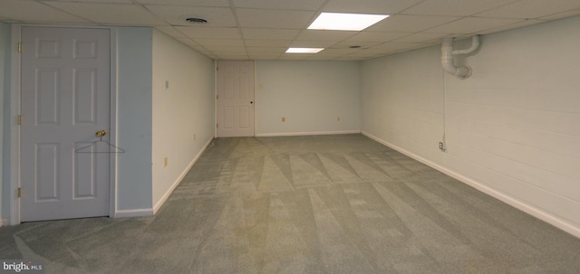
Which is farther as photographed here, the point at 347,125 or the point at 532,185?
the point at 347,125

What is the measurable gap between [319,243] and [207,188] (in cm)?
195

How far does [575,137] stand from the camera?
8.93 ft

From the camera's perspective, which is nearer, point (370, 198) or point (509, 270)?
point (509, 270)

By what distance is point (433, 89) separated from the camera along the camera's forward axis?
4.83m

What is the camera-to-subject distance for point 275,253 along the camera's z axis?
94.3 inches

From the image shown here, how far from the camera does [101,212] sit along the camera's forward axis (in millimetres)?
3131

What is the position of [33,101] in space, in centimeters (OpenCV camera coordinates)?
(-247, -34, 296)

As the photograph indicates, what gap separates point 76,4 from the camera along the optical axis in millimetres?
2256

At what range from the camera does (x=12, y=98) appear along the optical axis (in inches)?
114

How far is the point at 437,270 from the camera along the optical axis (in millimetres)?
2146

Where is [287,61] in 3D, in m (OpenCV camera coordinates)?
(-0.06, -1.95, 7.82)

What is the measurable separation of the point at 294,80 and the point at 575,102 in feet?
19.3

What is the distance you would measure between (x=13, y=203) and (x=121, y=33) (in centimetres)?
195

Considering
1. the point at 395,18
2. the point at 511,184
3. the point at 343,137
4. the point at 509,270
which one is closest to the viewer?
the point at 509,270

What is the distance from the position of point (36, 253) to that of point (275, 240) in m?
1.89

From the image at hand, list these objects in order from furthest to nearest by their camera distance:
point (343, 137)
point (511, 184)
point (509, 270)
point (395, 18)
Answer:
point (343, 137) → point (511, 184) → point (395, 18) → point (509, 270)

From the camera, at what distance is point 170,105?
3812mm

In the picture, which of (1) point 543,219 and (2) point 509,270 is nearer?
(2) point 509,270

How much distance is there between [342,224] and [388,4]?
1959 mm

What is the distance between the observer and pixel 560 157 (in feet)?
9.41

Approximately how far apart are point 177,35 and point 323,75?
4.92 metres

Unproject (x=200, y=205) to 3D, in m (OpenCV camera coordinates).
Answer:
(-0.99, 0.77, 3.40)
